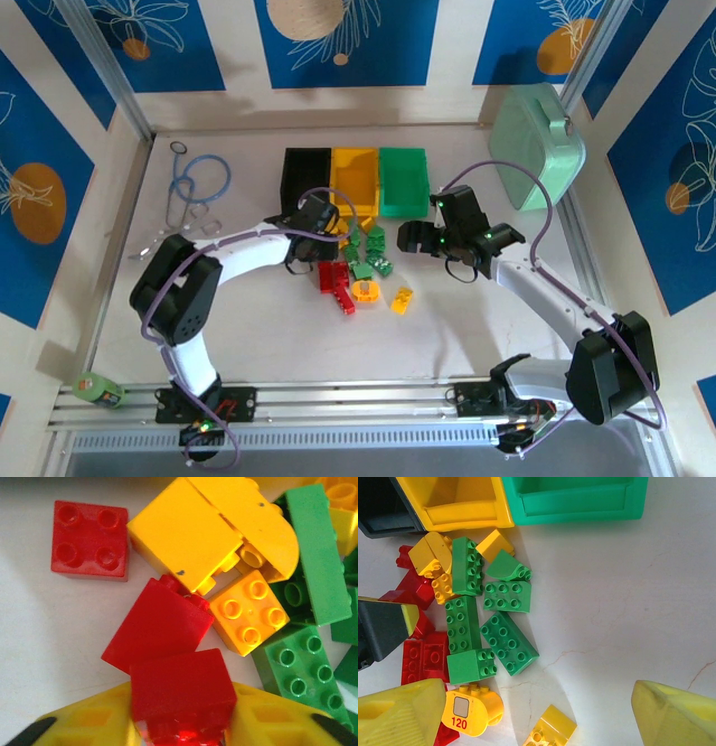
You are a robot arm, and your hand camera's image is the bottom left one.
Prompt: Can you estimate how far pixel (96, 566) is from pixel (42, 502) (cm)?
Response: 5.1 centimetres

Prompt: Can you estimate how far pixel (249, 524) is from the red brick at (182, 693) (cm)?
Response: 7.4 centimetres

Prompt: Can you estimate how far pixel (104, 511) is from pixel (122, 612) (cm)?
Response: 4.9 centimetres

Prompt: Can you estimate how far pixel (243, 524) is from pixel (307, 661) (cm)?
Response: 7.5 centimetres

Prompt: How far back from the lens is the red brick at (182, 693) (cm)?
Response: 6.8 centimetres

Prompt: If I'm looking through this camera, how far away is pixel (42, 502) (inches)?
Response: 4.4 inches

